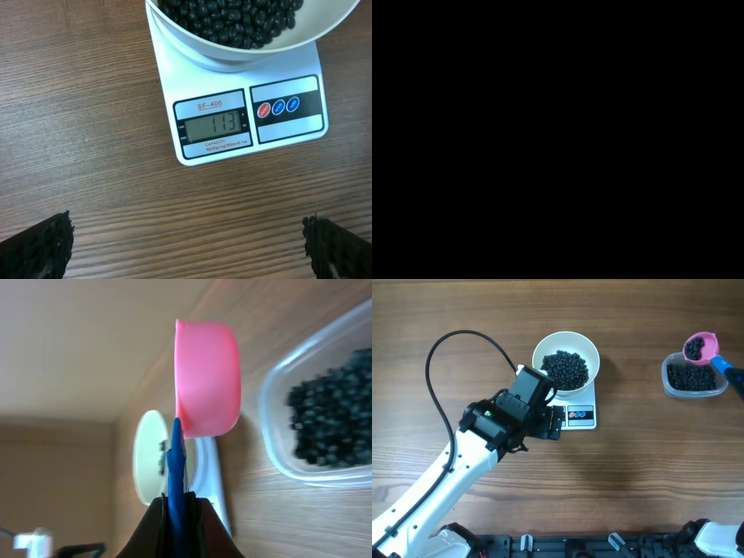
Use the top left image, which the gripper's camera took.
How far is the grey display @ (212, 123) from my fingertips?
Measured at the fingertips, my distance to the grey display @ (212, 123) is 14.9 centimetres.

